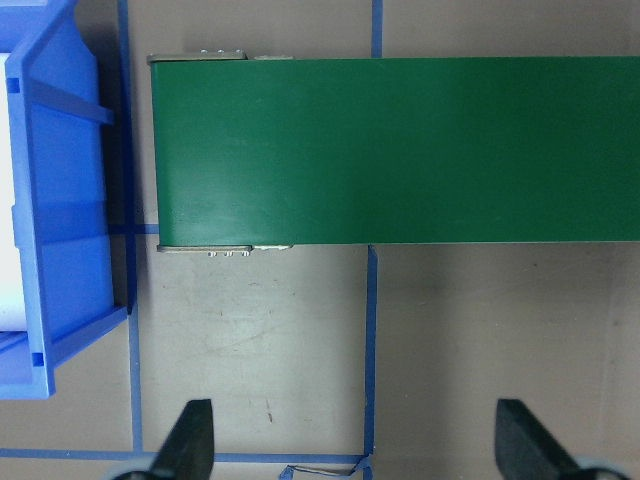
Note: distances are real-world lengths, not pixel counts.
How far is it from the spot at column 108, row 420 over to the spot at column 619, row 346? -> 52.8 centimeters
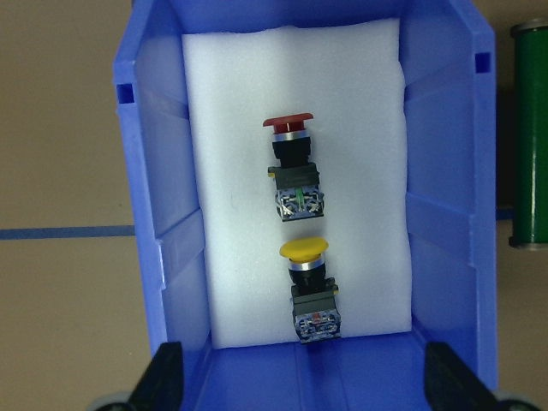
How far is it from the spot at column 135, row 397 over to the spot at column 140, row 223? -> 12.7 centimeters
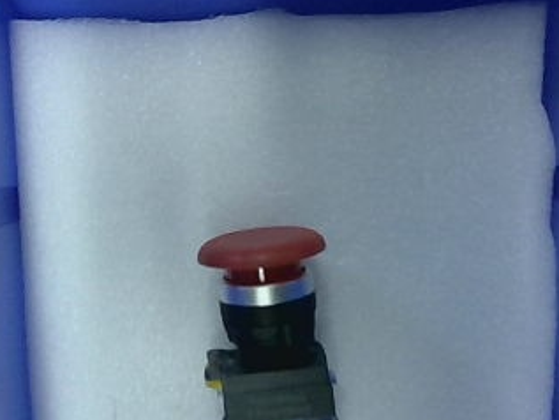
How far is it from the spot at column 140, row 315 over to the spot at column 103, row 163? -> 5.1 centimeters
